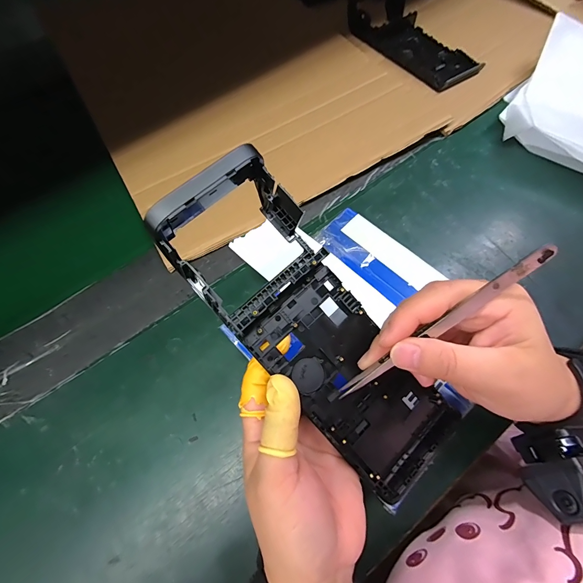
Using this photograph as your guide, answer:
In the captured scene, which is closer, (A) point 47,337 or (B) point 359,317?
(B) point 359,317

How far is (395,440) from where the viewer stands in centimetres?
24.8

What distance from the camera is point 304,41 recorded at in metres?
0.49

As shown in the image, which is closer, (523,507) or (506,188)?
(523,507)

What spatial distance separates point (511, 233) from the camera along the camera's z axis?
34.7 cm

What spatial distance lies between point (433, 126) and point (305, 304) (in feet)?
1.04

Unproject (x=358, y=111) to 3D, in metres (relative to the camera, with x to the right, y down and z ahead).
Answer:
(0.087, -0.233, 0.412)

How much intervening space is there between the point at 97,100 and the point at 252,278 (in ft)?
1.23

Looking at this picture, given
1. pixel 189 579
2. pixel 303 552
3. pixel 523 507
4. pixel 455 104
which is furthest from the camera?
pixel 455 104

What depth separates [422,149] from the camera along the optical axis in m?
0.39

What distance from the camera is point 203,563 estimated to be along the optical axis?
9.26 inches

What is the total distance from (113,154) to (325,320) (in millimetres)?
367

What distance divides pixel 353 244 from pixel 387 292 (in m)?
0.06

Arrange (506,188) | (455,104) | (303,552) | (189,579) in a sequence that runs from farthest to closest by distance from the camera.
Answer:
(455,104)
(506,188)
(189,579)
(303,552)

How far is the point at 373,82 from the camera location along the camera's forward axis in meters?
0.43

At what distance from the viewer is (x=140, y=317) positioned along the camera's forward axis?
312 mm

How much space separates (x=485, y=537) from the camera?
19.5cm

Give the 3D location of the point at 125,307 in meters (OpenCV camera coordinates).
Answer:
(-0.164, 0.015, 0.315)

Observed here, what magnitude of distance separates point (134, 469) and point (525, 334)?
292mm

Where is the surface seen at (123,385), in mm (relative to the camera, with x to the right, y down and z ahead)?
(-151, 84, 287)

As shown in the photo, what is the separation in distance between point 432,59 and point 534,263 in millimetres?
434

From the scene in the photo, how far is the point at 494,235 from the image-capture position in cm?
34.4

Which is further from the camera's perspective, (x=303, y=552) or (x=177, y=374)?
(x=177, y=374)
